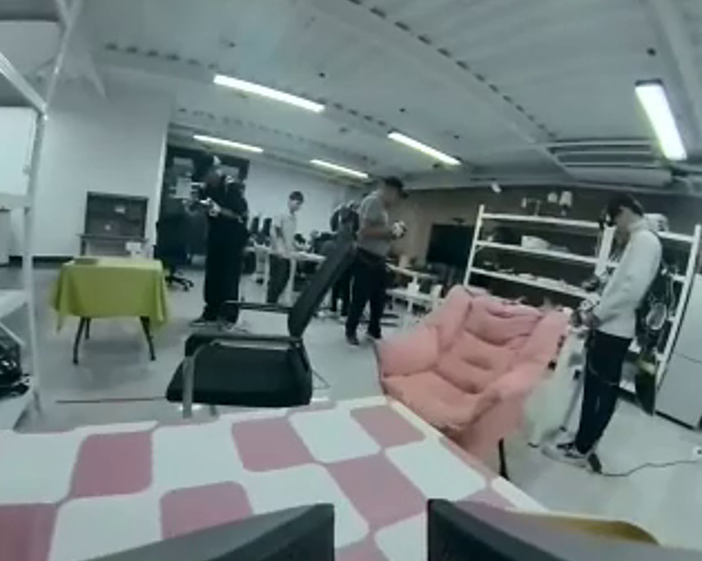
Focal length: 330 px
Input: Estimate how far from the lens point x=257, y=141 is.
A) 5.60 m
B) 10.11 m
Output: A
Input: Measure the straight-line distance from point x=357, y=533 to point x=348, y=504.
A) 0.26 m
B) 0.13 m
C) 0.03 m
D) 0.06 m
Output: C
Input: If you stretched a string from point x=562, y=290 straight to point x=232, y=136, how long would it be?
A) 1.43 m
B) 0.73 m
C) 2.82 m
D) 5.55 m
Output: D
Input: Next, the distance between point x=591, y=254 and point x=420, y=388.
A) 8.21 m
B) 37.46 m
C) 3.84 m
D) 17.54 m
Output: C
